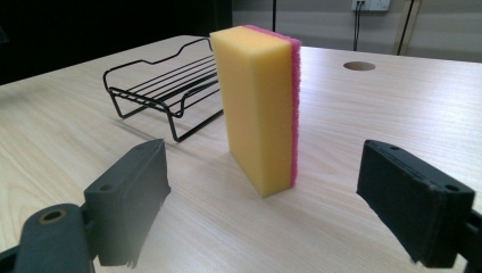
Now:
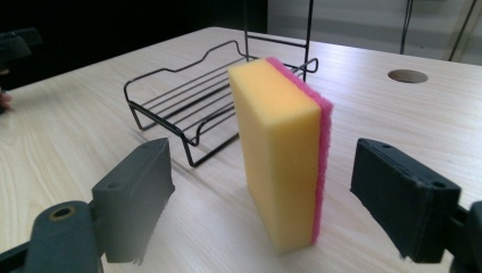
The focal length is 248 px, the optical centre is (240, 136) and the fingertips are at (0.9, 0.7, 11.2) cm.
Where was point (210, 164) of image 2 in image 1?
[193, 138]
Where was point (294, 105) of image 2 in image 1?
[271, 42]
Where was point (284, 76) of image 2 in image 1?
[260, 32]
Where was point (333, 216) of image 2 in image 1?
[307, 166]
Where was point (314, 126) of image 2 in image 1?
[287, 60]
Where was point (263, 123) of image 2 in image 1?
[247, 54]
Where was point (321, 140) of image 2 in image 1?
[293, 74]
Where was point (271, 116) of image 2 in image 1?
[253, 49]
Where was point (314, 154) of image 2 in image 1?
[289, 87]
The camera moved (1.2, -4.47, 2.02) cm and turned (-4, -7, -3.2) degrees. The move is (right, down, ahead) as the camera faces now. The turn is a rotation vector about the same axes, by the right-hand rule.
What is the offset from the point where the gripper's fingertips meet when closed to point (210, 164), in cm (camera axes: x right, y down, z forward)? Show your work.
Same point in image 1: (193, 138)
Lens distortion: small
Without the rotation = (193, 138) rotated by (4, 7, 3.2) degrees = (224, 119)
Shift in y = 119 - 164 = -45 px
Pixels from centre = 119 - 136 = -17 px
Depth = (focal length × move down - pixels from centre × move ahead) / shift = (248 × (-4.47) - (-17) × 2.02) / (-45) = (-1108.56 - (-34.34)) / (-45) = -1074.22 / (-45) = 23.9 cm
Right of the camera = (x - centre x) × depth / focal length = (210 - 240) × 23.9 / 248 = -2.9 cm
Down from the camera = (y - centre y) × depth / focal length = (164 - 136) × 23.9 / 248 = 2.7 cm
From the fingertips = (right, down, depth) - fingertips = (-2.9, 2.7, 23.9) - (0.9, 0.7, 11.2) = (-3.8, 2.0, 12.7) cm
Is that point where the fingertips would close? no
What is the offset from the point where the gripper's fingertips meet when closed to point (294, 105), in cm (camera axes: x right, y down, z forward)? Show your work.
Same point in image 1: (271, 42)
Lens distortion: small
Without the rotation = (271, 42) rotated by (4, 7, 3.2) degrees = (310, 22)
Shift in y = 22 - 105 = -83 px
Pixels from centre = 22 - 136 = -114 px
Depth = (focal length × move down - pixels from centre × move ahead) / shift = (248 × (-4.47) - (-114) × 2.02) / (-83) = (-1108.56 - (-230.28)) / (-83) = -878.28 / (-83) = 10.6 cm
Right of the camera = (x - centre x) × depth / focal length = (294 - 240) × 10.6 / 248 = 2.3 cm
Down from the camera = (y - centre y) × depth / focal length = (105 - 136) × 10.6 / 248 = -1.3 cm
From the fingertips = (right, down, depth) - fingertips = (2.3, -1.3, 10.6) - (0.9, 0.7, 11.2) = (1.4, -2.0, -0.6) cm
Is that point where the fingertips would close? no
